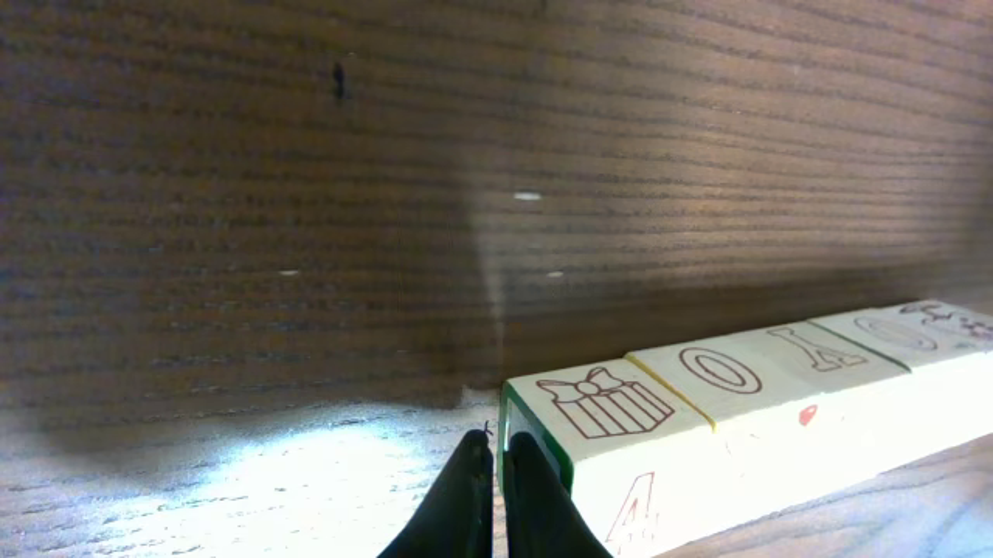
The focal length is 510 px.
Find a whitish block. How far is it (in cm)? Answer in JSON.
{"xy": [636, 454], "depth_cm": 8.7}
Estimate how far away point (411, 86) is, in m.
0.08
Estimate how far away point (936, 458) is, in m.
0.21
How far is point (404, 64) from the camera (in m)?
0.08
